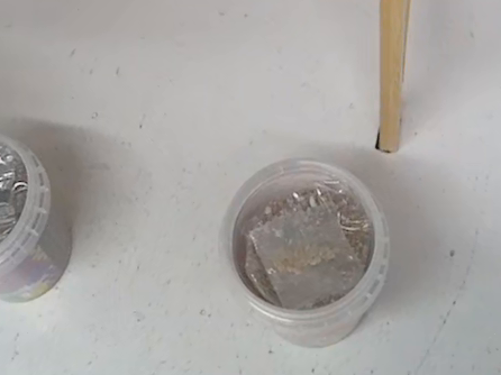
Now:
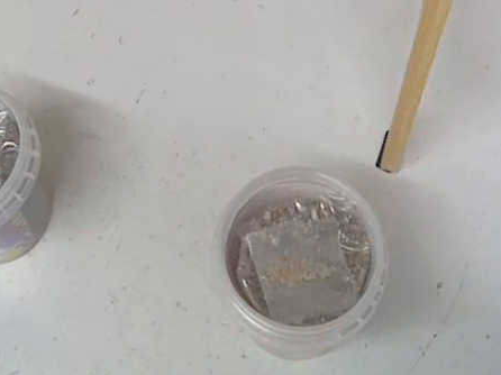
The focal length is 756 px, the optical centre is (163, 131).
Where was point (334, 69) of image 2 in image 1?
[324, 62]
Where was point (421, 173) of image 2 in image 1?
[420, 148]
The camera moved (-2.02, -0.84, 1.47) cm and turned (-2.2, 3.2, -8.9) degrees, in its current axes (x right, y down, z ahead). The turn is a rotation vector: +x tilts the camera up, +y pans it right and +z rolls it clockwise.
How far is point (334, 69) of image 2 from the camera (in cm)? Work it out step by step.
Match in image 1: (324, 62)
Lens distortion: small
Corrected for the turn = (324, 62) rotated by (2.2, -3.2, 8.9) degrees = (292, 56)
Parallax in x = 292 - 334 = -42 px
Pixels from centre = 292 - 163 = 129 px
Depth = (focal length * move right - pixels from centre * move ahead) / parallax = (756 * (-2.02) - 129 * 1.47) / (-42) = (-1527.12 - 189.63) / (-42) = -1716.75 / (-42) = 40.9 cm
